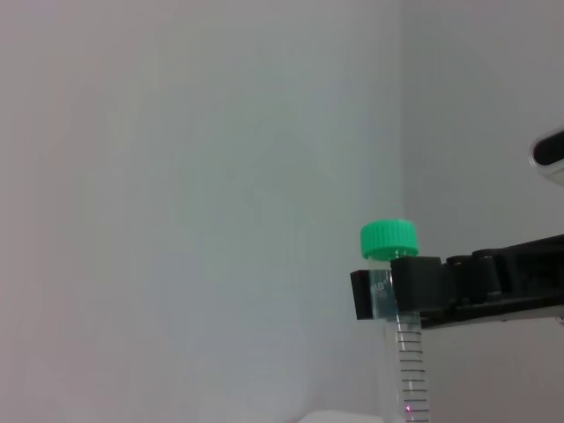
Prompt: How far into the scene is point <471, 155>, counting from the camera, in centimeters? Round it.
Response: 73

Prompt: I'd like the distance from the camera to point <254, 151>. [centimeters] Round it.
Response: 54

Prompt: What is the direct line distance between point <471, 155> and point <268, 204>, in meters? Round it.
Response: 0.33

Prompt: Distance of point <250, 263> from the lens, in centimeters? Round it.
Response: 53

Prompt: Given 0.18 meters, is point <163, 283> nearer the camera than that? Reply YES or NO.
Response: NO

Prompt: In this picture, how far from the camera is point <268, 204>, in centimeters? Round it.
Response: 56

